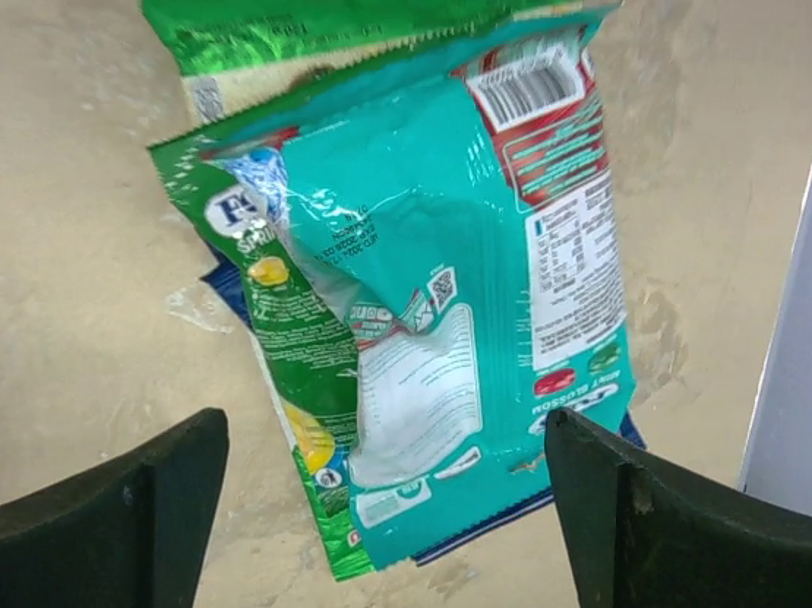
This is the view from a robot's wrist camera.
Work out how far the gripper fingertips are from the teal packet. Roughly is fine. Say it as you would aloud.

seven centimetres

